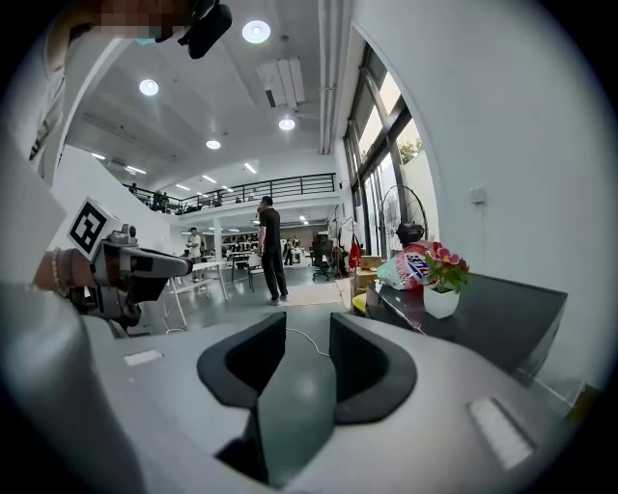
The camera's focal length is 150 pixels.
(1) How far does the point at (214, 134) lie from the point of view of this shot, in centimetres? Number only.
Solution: 347.7
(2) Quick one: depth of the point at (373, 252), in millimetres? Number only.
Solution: 3111
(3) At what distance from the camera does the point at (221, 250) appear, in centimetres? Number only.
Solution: 503.5
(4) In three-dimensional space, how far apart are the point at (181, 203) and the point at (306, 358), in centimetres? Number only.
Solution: 736.5
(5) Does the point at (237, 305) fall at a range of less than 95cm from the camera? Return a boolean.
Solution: false
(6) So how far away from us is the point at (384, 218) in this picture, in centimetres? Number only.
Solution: 244.3
